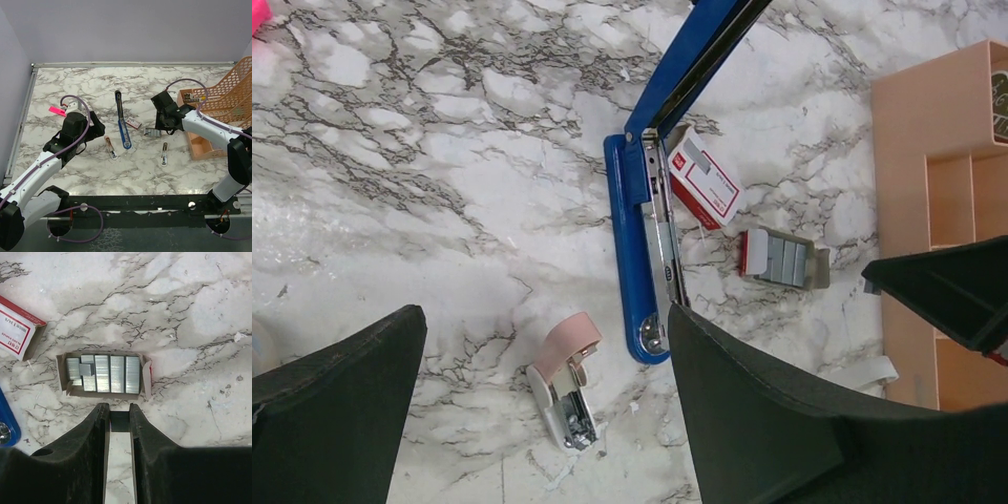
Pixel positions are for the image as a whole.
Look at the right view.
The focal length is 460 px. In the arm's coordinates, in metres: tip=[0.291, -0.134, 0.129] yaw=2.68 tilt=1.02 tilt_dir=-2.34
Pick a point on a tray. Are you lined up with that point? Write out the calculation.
Tray: at (905, 179)
Where the gripper would land if it went straight down: (458, 305)
Gap right in the picture ≈ 0.396 m
Gap up in the picture ≈ 0.107 m
Picture right, in the arm's axes = (cos(yaw), sin(yaw)) = (cos(2.68), sin(2.68)) = (-0.895, 0.445)
Picture up, in the arm's axes = (-sin(yaw), cos(yaw)) = (-0.445, -0.895)
Move = gap right × picture right + gap up × picture up = 0.396 × (-0.895, 0.445) + 0.107 × (-0.445, -0.895) = (-0.402, 0.080) m
New position = tip + move = (0.291, -0.134) + (-0.402, 0.080) = (-0.111, -0.054) m
Distance to move = √((-0.402)² + 0.080²) = 0.410 m
Lined up (within 0.02 m)? 0.410 ≥ 0.02, so no
